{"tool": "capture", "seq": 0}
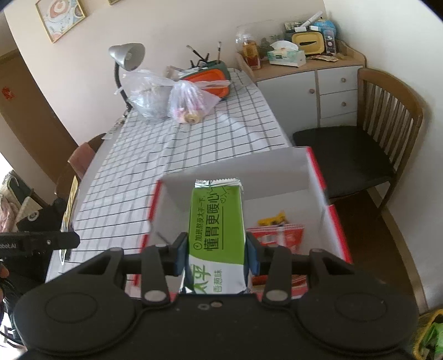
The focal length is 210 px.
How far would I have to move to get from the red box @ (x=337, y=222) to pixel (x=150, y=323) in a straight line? 241 millimeters
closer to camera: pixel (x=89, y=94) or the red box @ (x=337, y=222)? the red box @ (x=337, y=222)
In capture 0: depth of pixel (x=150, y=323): 44 millimeters
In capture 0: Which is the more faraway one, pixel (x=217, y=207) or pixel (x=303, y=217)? pixel (x=303, y=217)
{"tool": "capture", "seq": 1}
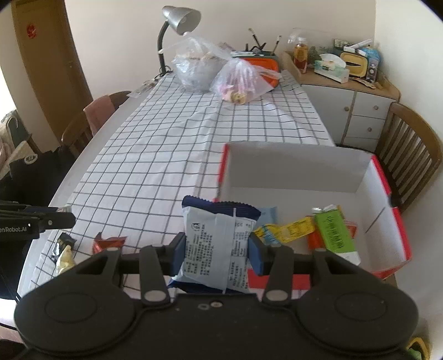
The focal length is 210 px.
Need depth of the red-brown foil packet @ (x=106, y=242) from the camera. 302 millimeters
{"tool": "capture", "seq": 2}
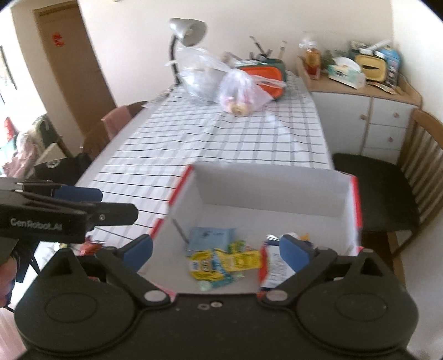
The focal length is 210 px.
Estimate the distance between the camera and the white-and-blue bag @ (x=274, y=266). 242 millimeters
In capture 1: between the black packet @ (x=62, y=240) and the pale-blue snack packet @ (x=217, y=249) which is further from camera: the black packet
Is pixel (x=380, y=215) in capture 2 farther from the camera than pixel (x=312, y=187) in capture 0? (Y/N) Y
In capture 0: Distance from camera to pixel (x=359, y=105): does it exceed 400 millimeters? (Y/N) Y
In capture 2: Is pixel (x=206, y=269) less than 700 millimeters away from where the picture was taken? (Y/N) Y
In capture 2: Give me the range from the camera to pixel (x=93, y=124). 2159 millimeters
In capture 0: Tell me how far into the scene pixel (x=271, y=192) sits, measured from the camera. 397 millimeters
